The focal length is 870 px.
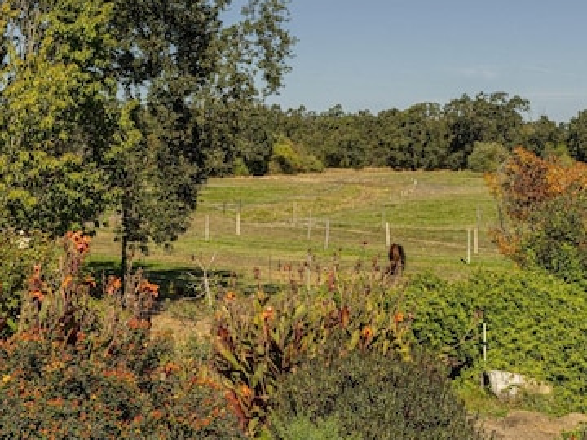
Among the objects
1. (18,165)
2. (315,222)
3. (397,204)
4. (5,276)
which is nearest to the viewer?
(5,276)

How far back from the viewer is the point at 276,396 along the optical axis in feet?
26.5

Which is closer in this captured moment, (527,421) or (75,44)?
(527,421)

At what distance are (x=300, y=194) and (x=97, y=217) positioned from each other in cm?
5361

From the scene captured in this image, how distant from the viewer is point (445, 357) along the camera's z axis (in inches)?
463

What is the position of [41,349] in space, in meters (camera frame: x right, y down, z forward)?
(-1.69, 0.87, 5.82)

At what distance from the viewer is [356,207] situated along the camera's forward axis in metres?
67.5

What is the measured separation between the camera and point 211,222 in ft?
180

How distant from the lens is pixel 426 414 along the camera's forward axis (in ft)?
26.0

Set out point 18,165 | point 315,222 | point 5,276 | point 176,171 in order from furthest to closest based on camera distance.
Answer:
point 315,222
point 176,171
point 18,165
point 5,276

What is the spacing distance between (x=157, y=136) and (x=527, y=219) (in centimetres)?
1011

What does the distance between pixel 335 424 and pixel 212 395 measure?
1391 mm

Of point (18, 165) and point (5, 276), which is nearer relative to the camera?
point (5, 276)

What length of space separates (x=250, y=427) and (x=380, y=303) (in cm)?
266

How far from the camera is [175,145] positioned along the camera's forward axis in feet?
72.3

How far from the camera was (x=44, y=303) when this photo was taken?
22.9 ft

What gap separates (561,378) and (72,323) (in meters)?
7.29

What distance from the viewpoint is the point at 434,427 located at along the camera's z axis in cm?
792

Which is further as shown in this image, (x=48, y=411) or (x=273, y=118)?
(x=273, y=118)

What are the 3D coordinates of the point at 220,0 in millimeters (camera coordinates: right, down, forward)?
(-1867, -5649, 22147)

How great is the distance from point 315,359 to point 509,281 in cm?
480

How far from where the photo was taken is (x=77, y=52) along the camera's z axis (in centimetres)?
1587

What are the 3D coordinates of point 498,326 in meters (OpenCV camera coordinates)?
(2.71, 1.41, 11.84)
